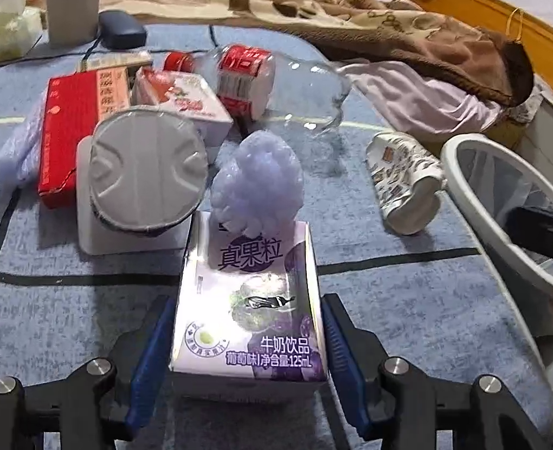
1. Camera-to-pixel column 10, row 85 range in m?
0.24 metres
2. Quick one: depth of pixel column 13, row 26 in m?
0.26 metres
3. how far pixel column 250, row 375 from pixel column 13, row 26
Report lengths in m.
0.46 metres
4. Can you tell how much farther the camera is from pixel column 323, row 156 than from pixel column 500, row 322 in m?
0.07 metres
5. At what distance from the camera does pixel column 526, row 137 appear in m?
0.80 metres
